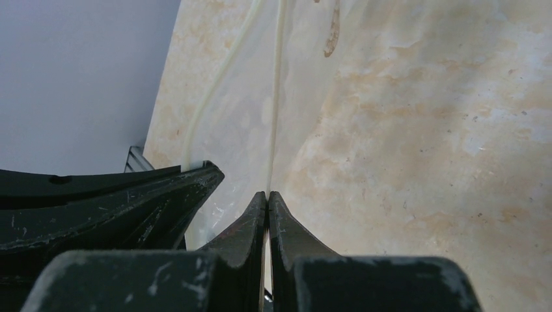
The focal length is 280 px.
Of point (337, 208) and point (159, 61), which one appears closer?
point (337, 208)

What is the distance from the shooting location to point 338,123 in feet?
0.967

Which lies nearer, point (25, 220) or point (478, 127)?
point (25, 220)

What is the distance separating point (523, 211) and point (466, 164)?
0.047 meters

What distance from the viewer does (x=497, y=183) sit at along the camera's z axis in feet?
0.669

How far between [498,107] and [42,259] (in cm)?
28.5

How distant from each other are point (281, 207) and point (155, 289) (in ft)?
0.287

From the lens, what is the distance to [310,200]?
31.4 centimetres

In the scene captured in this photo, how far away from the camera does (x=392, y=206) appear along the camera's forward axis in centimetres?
25.3

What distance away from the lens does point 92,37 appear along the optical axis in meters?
0.517

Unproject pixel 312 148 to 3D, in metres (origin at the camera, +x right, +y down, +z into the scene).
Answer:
(0.041, -0.011, 0.315)

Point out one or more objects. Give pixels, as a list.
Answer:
- whitish zipper strip (276,78)

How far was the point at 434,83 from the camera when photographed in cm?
23.5

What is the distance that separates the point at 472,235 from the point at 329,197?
12.8cm

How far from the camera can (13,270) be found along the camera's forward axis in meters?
0.104

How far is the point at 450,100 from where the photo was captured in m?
0.227

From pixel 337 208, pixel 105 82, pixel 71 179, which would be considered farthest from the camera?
pixel 105 82

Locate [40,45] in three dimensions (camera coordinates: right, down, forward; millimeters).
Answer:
(-402, -193, 474)
